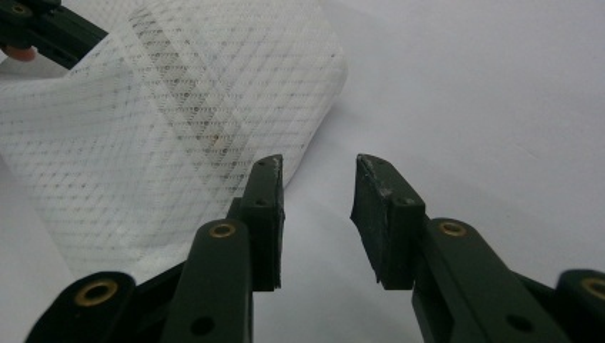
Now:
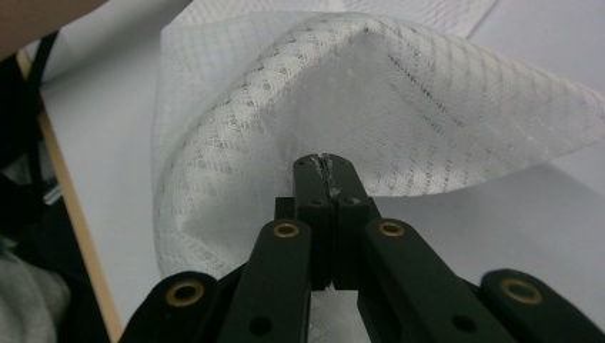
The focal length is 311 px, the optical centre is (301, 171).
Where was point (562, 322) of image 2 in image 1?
on the gripper
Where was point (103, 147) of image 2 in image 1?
out of view
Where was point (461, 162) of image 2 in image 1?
hidden
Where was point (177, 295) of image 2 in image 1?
on the gripper
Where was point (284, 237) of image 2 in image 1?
on the gripper
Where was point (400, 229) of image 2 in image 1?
on the gripper
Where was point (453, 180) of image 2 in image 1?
hidden
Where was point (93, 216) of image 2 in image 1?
out of view
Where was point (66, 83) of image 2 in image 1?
out of view
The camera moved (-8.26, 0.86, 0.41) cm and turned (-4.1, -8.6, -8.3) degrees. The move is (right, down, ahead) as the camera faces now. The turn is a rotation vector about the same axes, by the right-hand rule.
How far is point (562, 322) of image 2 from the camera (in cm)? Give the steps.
Match in image 1: it moves with the camera, so can't triangulate
Estimated depth ≈ 5.0 cm
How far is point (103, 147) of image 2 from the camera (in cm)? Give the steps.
Match in image 1: out of view, so can't triangulate
Estimated depth ≈ 27.7 cm
